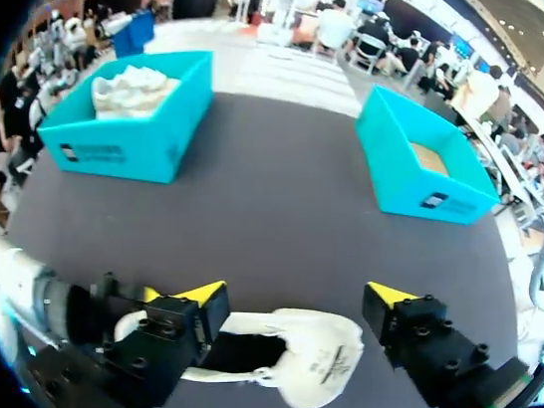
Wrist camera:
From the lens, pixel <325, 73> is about 2.685 m away.
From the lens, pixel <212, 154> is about 0.401 m away.
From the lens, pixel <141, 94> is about 0.378 m away.
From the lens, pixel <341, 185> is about 0.406 m away.
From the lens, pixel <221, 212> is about 0.339 m away.
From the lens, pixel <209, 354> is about 0.222 m away.
